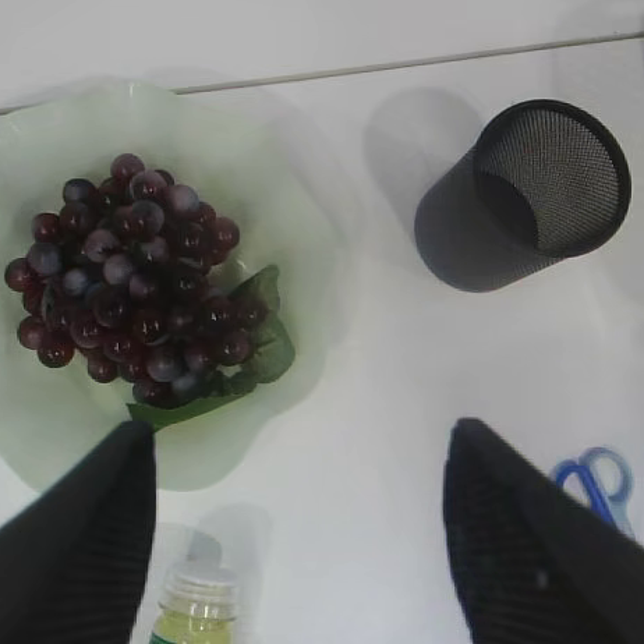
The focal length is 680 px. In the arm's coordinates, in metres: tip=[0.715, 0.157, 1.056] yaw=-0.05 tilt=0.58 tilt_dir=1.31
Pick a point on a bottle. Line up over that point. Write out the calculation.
Bottle: pixel (197, 602)
Where the gripper would land: (230, 439)
Gap right in the image ~ -0.013 m
Gap up in the image ~ -0.078 m
Image right, in the arm's axes = (cos(yaw), sin(yaw)) = (cos(-0.05), sin(-0.05)) = (0.999, -0.050)
Image up, in the arm's axes = (-sin(yaw), cos(yaw)) = (0.050, 0.999)
Move = gap right * image right + gap up * image up = -0.013 * (0.999, -0.050) + (-0.078) * (0.050, 0.999) = (-0.017, -0.077) m
Target = tip + move = (0.715, 0.157) + (-0.017, -0.077) = (0.698, 0.080) m
Length of the move = sqrt((-0.017)**2 + (-0.077)**2) = 0.079 m
Lined up already (within 0.02 m)? 0.079 >= 0.02, so no
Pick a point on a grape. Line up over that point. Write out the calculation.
Grape: pixel (20, 278)
Where the gripper would land: (230, 439)
Gap right in the image ~ -0.113 m
Gap up in the image ~ 0.082 m
Image right, in the arm's axes = (cos(yaw), sin(yaw)) = (cos(-0.05), sin(-0.05)) = (0.999, -0.050)
Image up, in the arm's axes = (-sin(yaw), cos(yaw)) = (0.050, 0.999)
Move = gap right * image right + gap up * image up = -0.113 * (0.999, -0.050) + 0.082 * (0.050, 0.999) = (-0.109, 0.088) m
Target = tip + move = (0.715, 0.157) + (-0.109, 0.088) = (0.606, 0.245) m
Length of the move = sqrt((-0.109)**2 + 0.088**2) = 0.140 m
Lined up already (within 0.02 m)? 0.140 >= 0.02, so no
